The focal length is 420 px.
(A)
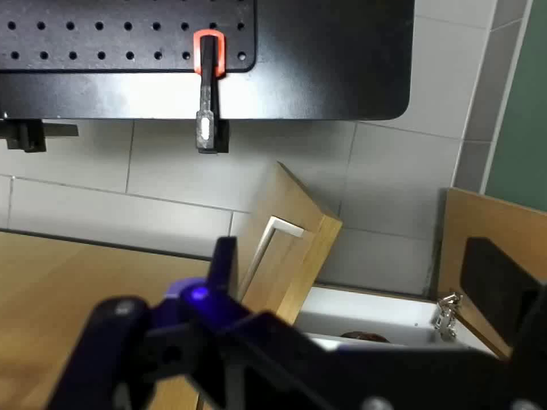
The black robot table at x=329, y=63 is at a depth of 41.3 cm.
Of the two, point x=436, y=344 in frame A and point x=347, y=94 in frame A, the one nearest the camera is point x=347, y=94 in frame A.
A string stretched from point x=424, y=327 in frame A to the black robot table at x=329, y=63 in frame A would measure 91.2 cm.
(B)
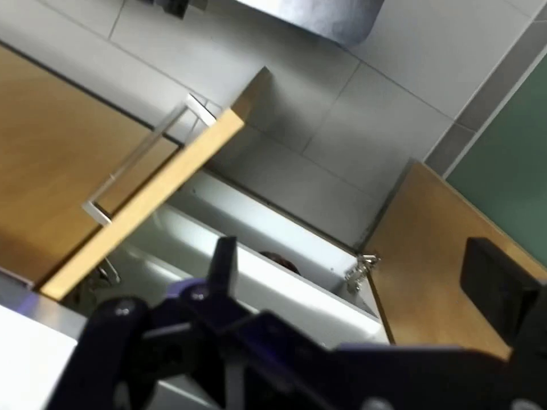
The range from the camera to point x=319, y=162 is 120.0 cm.
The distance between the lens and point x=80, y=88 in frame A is 41.5 cm.
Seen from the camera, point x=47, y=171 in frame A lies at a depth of 112.5 cm.
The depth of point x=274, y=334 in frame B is 9.0 cm.
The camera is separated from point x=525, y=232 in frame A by 78.3 cm.
